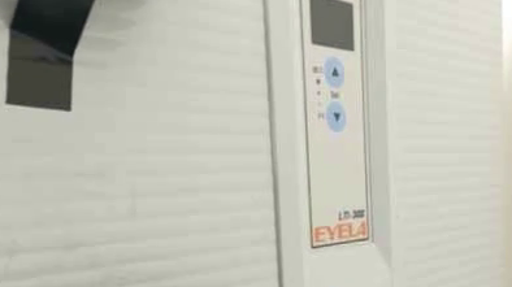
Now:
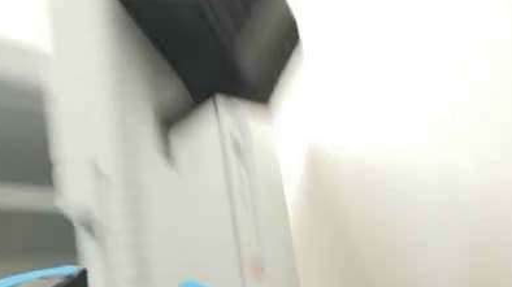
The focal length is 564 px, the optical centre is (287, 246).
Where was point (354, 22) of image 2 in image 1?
out of view
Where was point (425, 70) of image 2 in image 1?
out of view
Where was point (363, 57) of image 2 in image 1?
out of view
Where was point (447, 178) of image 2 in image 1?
out of view
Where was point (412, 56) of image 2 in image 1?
out of view
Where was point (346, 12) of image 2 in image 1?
out of view
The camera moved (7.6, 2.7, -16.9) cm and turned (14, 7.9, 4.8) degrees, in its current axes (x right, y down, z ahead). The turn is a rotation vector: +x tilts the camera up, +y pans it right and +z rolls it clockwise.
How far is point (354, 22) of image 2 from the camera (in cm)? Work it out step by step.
Match in image 1: out of view, so can't triangulate
Depth ≈ 46.3 cm
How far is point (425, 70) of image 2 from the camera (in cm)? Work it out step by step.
Match in image 1: out of view, so can't triangulate
Depth ≈ 41.5 cm
